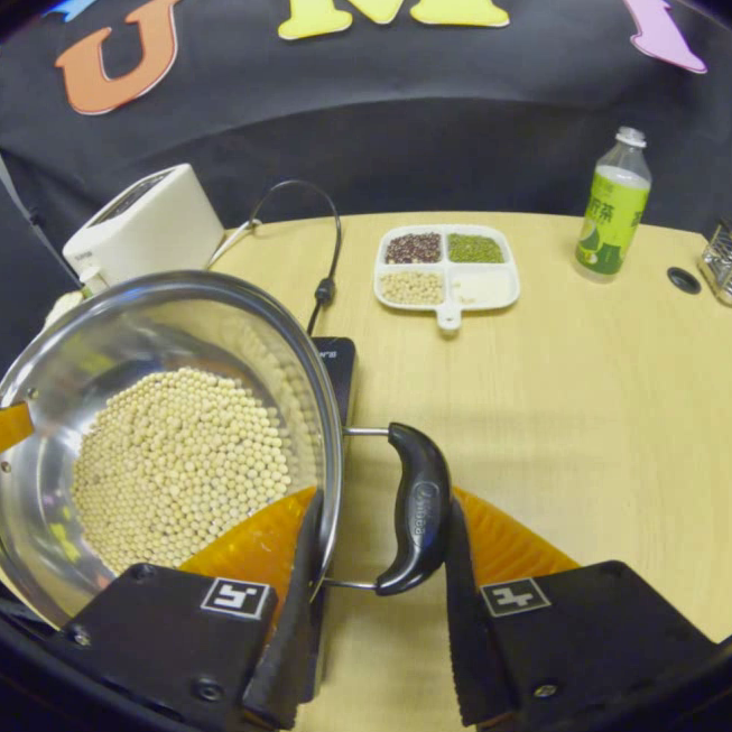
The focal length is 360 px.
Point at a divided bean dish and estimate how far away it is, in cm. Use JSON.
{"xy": [446, 267], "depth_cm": 38.2}
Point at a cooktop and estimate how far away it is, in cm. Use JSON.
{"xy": [336, 362], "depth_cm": 27.8}
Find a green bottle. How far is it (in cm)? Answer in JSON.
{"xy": [610, 205], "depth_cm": 28.0}
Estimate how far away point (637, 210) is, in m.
0.269
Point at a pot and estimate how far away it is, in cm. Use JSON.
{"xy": [135, 334], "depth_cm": 22.0}
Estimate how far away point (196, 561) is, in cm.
7.8
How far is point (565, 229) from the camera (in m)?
0.435
